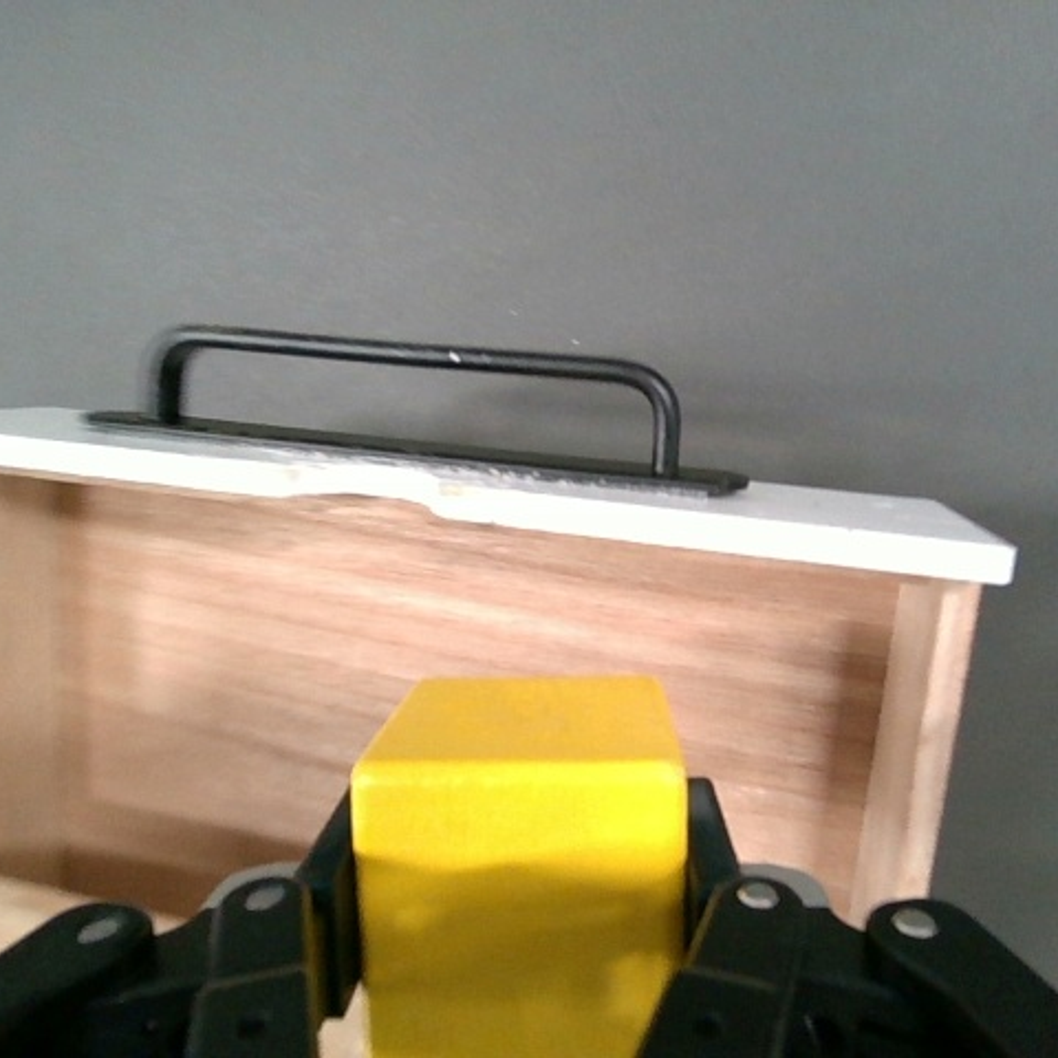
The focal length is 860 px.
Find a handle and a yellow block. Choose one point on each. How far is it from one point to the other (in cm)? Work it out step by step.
Handle: pixel (175, 347), depth ≈ 25.7 cm
Yellow block: pixel (516, 803), depth ≈ 12.0 cm
Difference in the image plane ≈ 14.7 cm
Depth difference = 25.7 - 12.0 = 13.7 cm
Straight-line distance = sqrt(difference in the image plane^2 + depth difference^2) = sqrt(14.7^2 + 13.7^2) = 20.1 cm
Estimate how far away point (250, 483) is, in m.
0.22
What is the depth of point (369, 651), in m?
0.30
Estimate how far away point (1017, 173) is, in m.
0.34
